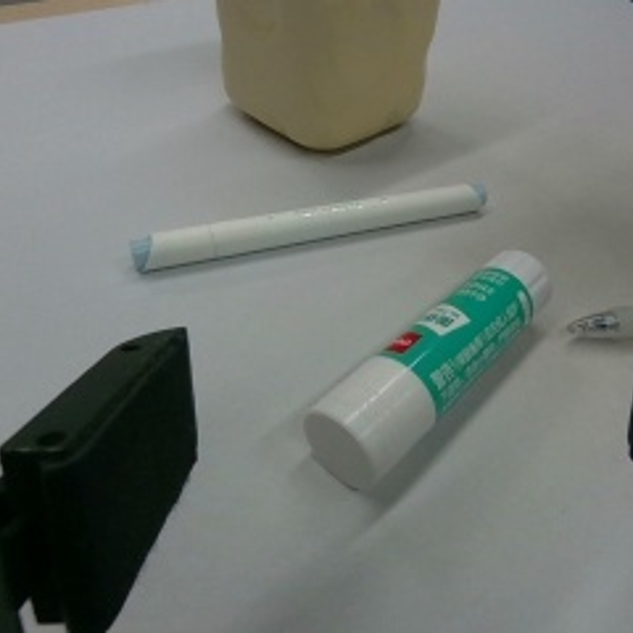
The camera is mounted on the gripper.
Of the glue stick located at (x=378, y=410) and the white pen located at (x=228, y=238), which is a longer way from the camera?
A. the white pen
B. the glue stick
A
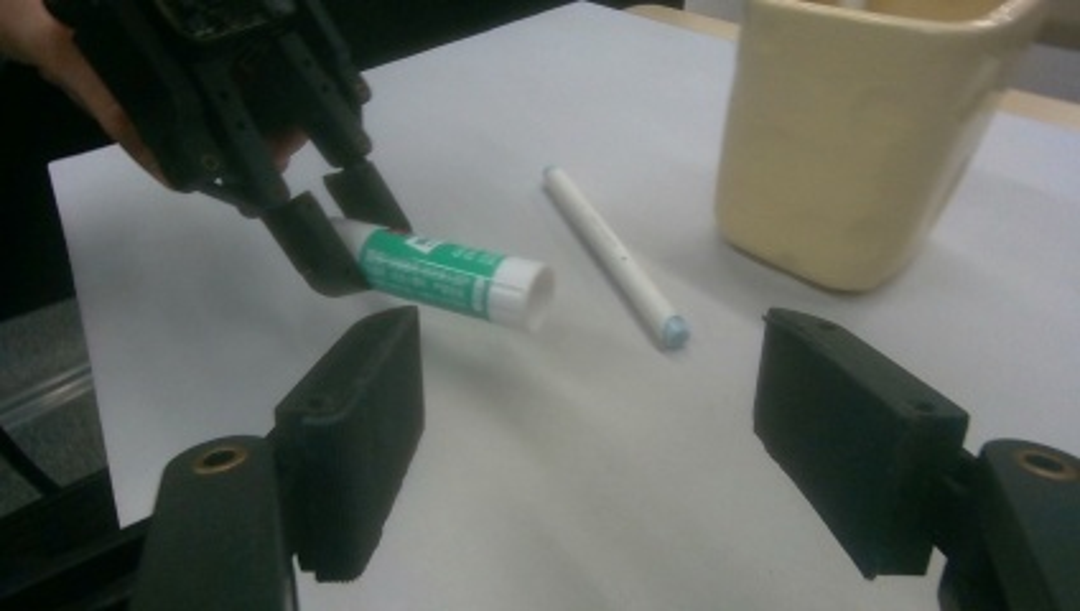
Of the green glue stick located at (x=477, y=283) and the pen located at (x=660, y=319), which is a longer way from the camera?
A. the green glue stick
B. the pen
B
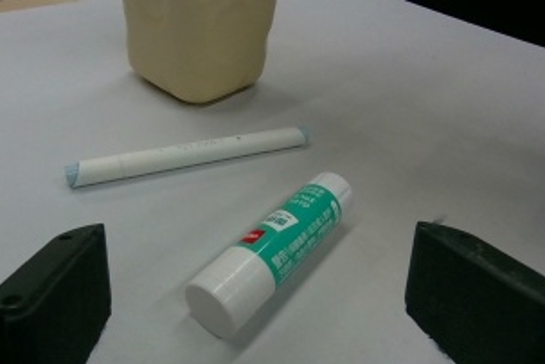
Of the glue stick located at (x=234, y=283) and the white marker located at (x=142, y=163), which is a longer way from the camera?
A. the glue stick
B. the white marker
B
